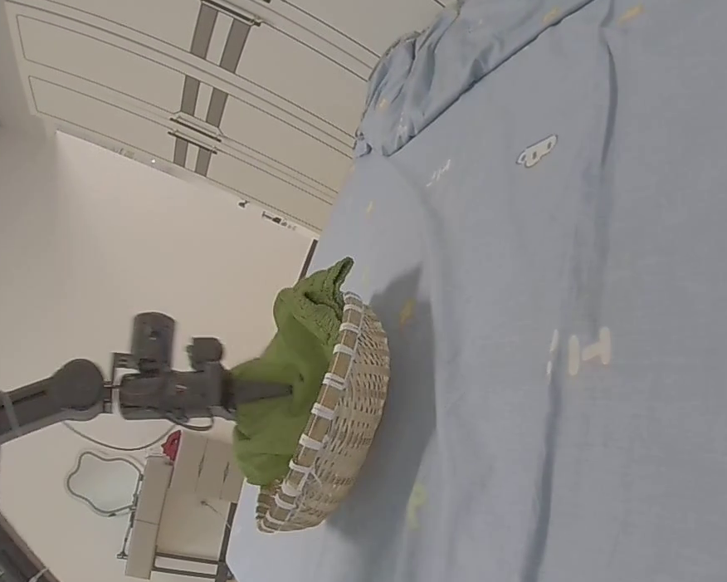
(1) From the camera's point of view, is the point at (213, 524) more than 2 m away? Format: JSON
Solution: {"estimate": true}
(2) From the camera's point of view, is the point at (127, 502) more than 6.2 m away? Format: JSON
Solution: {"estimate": false}
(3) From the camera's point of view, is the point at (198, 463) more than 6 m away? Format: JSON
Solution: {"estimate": false}
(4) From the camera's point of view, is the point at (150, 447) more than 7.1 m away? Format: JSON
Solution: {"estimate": false}
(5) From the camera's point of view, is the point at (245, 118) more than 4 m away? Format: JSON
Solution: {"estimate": false}
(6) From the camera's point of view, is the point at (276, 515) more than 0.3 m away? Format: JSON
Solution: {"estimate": true}
